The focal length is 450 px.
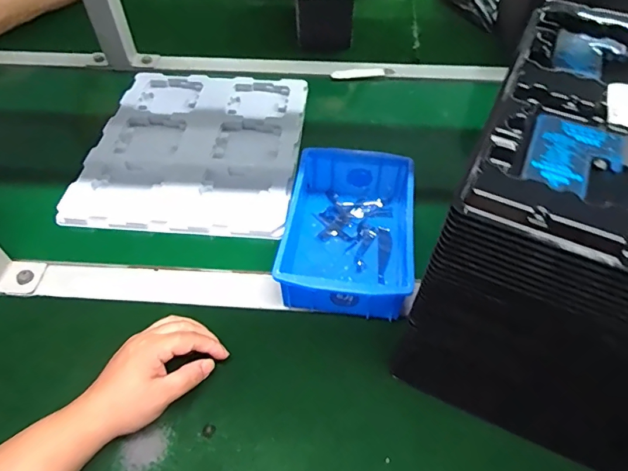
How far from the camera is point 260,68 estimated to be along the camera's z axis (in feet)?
2.558

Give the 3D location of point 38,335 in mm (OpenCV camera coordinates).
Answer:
(-285, 104, 466)

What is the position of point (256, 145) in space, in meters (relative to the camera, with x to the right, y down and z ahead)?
(-0.082, -0.128, 0.639)

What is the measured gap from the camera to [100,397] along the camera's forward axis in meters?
0.360

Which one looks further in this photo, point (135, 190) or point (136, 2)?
point (136, 2)

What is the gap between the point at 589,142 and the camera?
0.950ft

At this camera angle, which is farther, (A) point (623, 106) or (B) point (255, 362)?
(B) point (255, 362)

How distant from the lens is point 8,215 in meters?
0.671

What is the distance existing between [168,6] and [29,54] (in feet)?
0.995

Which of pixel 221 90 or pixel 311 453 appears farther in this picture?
pixel 221 90

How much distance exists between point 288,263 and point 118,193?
0.254m

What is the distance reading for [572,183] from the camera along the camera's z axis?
0.865ft

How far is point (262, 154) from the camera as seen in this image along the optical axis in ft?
2.025

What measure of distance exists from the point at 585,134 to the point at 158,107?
0.614m

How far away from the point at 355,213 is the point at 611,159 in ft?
1.005

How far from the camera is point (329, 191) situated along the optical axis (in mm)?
574

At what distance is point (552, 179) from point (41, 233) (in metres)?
0.686

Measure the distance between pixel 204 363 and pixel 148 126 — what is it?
0.415 m

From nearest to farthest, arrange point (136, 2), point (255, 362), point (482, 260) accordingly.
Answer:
1. point (482, 260)
2. point (255, 362)
3. point (136, 2)

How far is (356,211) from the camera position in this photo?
55.4 centimetres

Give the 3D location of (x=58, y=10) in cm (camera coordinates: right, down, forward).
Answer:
(-49.6, -43.7, 87.6)

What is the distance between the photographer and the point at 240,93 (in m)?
0.722

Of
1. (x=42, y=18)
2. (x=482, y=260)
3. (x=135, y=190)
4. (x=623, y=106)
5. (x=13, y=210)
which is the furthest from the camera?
(x=42, y=18)
